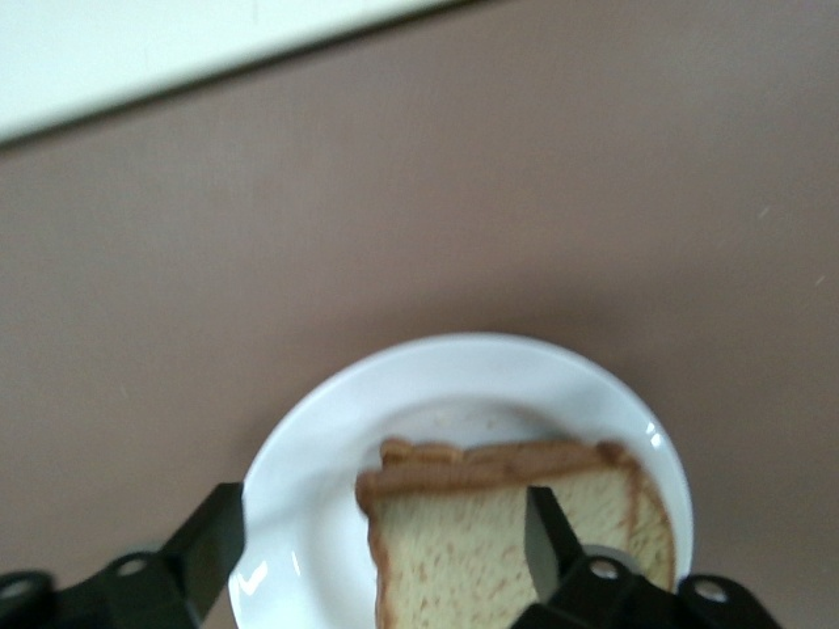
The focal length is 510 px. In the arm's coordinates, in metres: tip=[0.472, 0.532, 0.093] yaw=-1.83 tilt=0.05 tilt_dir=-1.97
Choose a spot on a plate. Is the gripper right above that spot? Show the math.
Plate: at (328, 459)
Spot straight below the gripper: (390, 420)
Offset right in the picture ≈ -0.030 m
Offset up in the picture ≈ -0.018 m
Picture right, in the arm's axes = (cos(yaw), sin(yaw)) = (cos(-1.83), sin(-1.83)) = (-0.256, -0.967)
Picture up, in the arm's axes = (-sin(yaw), cos(yaw)) = (0.967, -0.256)
Move = offset right × picture right + offset up × picture up = -0.030 × (-0.256, -0.967) + (-0.018) × (0.967, -0.256) = (-0.010, 0.034) m
Target = tip + move = (0.472, 0.532) + (-0.010, 0.034) = (0.462, 0.566) m
Distance to move = √((-0.010)² + 0.034²) = 0.035 m
Lined up (within 0.02 m)? 0.035 ≥ 0.02, so no
